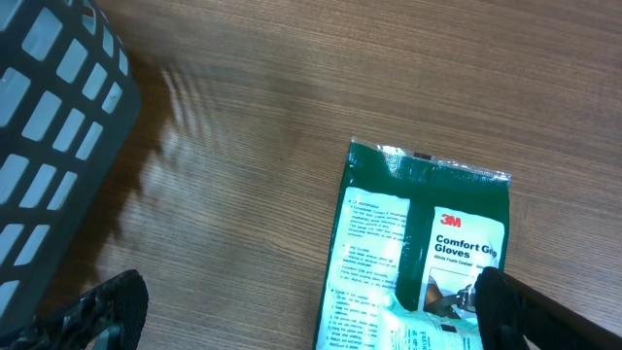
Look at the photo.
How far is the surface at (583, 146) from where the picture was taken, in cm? 27.9
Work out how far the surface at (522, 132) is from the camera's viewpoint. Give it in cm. 28.0
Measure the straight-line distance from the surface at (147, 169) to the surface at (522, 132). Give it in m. 0.329
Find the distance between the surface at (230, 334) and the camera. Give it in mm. 237
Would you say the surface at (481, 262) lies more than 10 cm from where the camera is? Yes.
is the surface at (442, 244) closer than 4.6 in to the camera No.
